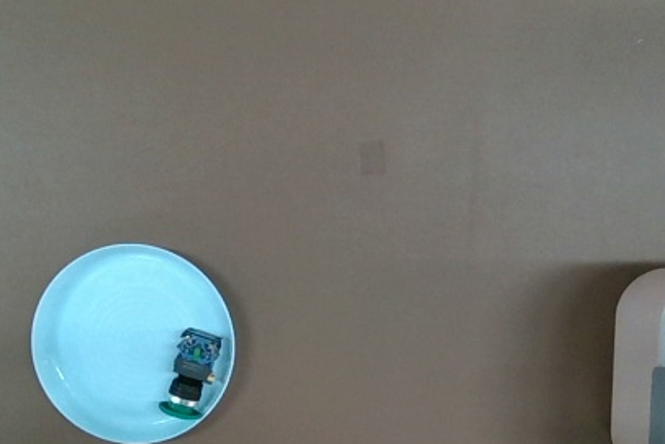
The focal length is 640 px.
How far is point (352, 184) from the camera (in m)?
0.578
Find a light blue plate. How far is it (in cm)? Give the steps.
Pixel: (112, 317)
Edges: (31, 344), (233, 344)
Size in pixels = 233 - 31 = 202 px
True size ≈ 18.4 cm
Depth = focal length * true size / size in pixels = 640 * 18.4 / 202 = 58.3 cm
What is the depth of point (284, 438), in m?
0.603
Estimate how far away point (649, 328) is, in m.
0.478
